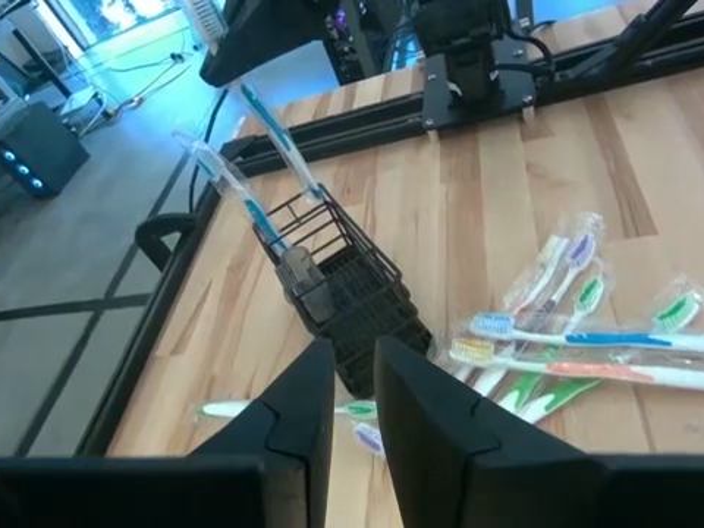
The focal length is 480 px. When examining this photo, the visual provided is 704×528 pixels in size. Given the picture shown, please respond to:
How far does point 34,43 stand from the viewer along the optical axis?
3.787 metres

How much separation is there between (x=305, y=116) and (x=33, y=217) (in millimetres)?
3191

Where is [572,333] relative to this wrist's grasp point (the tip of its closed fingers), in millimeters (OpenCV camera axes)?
(156, 30, 243)

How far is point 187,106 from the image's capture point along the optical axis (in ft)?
11.031

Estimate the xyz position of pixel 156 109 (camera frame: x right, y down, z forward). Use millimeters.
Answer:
(-1516, -1197, 3557)

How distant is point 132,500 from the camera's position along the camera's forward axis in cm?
3.4

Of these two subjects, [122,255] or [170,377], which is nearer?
[170,377]

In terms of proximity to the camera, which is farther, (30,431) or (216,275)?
(30,431)

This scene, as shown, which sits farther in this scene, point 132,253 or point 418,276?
point 132,253

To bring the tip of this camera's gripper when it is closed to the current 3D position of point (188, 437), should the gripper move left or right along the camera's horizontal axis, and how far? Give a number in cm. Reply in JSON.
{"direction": "left", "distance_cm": 15.0}

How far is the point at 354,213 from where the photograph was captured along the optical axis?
1.798 ft

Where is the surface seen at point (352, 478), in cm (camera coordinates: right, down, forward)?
(0.0, 15.7, 34.5)

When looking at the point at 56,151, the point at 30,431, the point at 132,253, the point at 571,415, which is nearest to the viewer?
the point at 571,415

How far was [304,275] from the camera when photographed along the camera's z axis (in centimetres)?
37.4

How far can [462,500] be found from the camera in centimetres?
6.2

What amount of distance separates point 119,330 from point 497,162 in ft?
6.156

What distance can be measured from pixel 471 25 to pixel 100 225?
268.2cm

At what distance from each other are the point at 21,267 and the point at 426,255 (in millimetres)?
3007

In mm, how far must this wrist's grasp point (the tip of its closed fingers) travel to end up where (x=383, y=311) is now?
272

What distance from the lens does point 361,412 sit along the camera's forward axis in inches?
14.74

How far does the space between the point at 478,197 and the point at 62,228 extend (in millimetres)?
3019

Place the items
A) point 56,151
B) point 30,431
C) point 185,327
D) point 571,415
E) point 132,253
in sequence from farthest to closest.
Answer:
point 56,151, point 132,253, point 30,431, point 185,327, point 571,415

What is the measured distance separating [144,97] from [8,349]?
2.485 meters

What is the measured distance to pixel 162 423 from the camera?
1.441ft

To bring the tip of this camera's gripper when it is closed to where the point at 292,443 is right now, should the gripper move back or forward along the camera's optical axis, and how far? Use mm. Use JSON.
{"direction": "back", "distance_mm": 50}

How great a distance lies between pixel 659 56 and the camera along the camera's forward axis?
507 mm

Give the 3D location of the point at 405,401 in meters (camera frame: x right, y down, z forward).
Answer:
(0.009, 0.024, 0.082)
